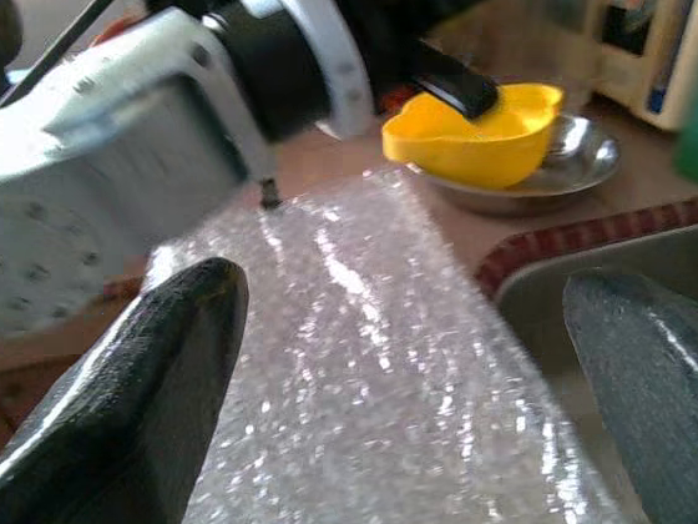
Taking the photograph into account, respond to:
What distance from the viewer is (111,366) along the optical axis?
0.205ft

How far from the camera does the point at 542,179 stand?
13.92 inches

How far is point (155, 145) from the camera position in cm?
13.9

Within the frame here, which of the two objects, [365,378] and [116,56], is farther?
[365,378]

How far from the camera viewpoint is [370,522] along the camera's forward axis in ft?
0.56

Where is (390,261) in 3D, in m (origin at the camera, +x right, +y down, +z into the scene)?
(0.024, -0.001, 0.281)

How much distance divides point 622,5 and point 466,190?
235 mm

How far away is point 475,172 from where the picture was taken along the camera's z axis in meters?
0.33

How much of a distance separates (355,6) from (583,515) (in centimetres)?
17.7

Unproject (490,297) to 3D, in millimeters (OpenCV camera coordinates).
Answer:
(87, 22, 304)

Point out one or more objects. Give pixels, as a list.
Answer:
- yellow bowl (473, 139)

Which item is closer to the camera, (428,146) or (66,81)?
(66,81)

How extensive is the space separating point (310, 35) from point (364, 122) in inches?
1.38

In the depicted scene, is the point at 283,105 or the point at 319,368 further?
the point at 319,368

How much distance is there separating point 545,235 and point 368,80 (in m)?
0.21

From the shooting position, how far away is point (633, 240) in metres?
0.34

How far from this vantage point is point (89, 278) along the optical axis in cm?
15.0

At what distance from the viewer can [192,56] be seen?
139mm
